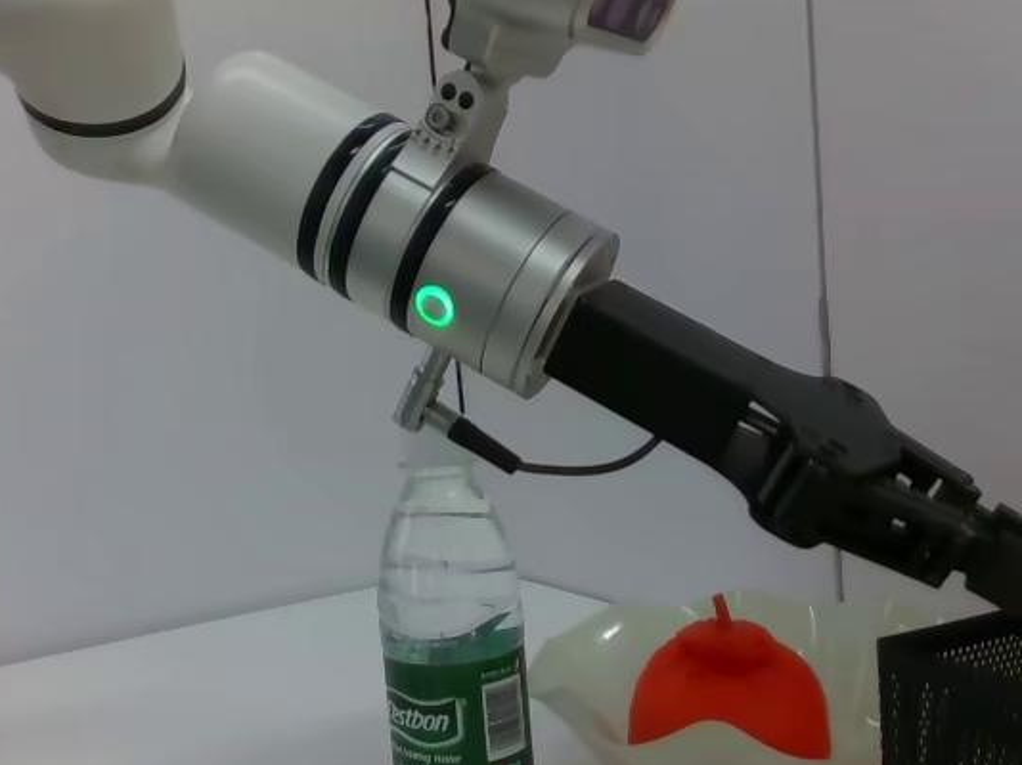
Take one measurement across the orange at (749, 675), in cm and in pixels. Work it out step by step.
Real size ≈ 7.3 cm
Edge pixels: (646, 666), (820, 682)
Size in the image = √((820 − 646)² + (682 − 666)²) = 175 px
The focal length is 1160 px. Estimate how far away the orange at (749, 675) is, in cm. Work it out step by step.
Depth = focal length × real size / size in the image = 1160 × 7.3 / 175 = 48.4 cm
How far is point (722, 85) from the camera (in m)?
0.683
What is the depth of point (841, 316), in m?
0.627
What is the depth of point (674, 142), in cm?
72.4
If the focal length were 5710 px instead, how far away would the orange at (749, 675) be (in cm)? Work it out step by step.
Depth = focal length × real size / size in the image = 5710 × 7.3 / 175 = 238.2 cm
